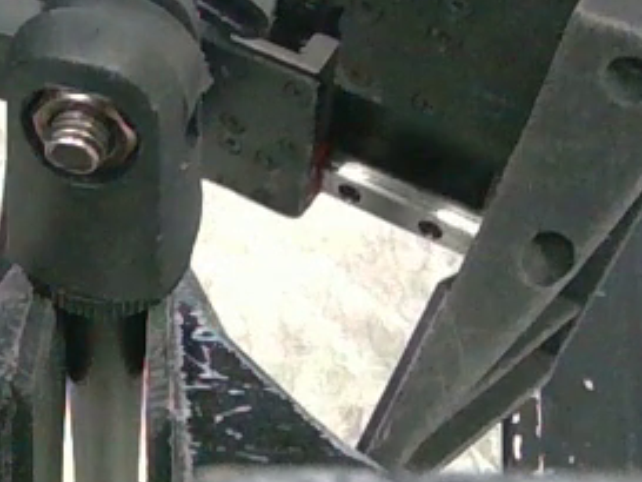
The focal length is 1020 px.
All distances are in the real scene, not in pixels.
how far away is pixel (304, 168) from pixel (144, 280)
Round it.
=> The segment joining pixel (144, 280) and pixel (304, 168) has a length of 12 cm.
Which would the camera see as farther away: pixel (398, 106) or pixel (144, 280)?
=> Comparing how far pixel (398, 106) and pixel (144, 280) are from the camera, the farther is pixel (398, 106).
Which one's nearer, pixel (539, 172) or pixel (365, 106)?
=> In this photo, of pixel (539, 172) and pixel (365, 106), the one closer to the camera is pixel (539, 172).
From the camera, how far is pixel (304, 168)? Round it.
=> The camera is separated from pixel (304, 168) by 22 cm.
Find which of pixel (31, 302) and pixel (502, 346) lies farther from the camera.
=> In terms of distance to the camera, between pixel (31, 302) and pixel (502, 346) the larger belongs to pixel (502, 346).
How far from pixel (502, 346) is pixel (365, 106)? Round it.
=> The vector from pixel (365, 106) to pixel (502, 346) has a length of 6 cm.
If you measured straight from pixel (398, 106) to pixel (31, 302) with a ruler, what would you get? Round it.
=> Pixel (31, 302) lies at a distance from pixel (398, 106) of about 11 cm.
